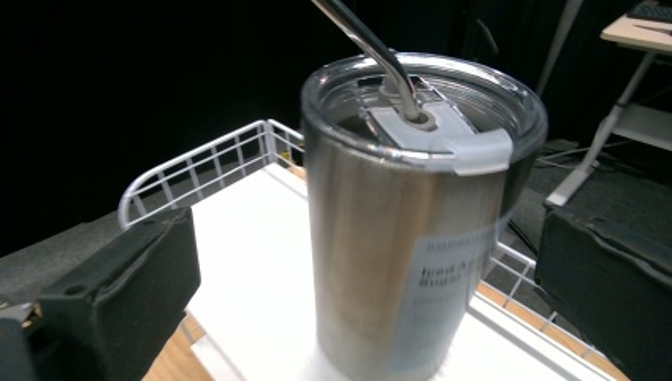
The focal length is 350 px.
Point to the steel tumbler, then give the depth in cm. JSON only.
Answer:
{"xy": [404, 230], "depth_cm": 11.3}

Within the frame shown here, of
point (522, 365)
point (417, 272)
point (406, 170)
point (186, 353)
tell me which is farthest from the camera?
point (186, 353)

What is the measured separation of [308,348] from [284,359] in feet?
0.05

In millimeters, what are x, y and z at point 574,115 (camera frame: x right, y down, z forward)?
(1220, -383, 1745)

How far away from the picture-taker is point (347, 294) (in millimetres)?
147

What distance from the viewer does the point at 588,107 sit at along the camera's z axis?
66.61 inches

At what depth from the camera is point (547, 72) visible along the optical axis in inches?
65.99

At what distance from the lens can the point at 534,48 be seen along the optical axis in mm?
1649

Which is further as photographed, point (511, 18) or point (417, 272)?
point (511, 18)

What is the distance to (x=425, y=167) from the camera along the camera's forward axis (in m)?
0.10

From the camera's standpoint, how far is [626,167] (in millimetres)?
1675

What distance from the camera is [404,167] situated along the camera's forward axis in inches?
3.90

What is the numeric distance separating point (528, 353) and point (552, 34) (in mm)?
1824

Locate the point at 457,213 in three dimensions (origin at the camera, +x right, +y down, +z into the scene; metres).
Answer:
(0.038, 0.007, 0.107)

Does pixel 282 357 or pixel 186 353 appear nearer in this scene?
pixel 282 357

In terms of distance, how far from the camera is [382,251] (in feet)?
0.40

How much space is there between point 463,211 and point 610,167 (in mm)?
2080

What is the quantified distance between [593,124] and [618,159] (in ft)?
0.69
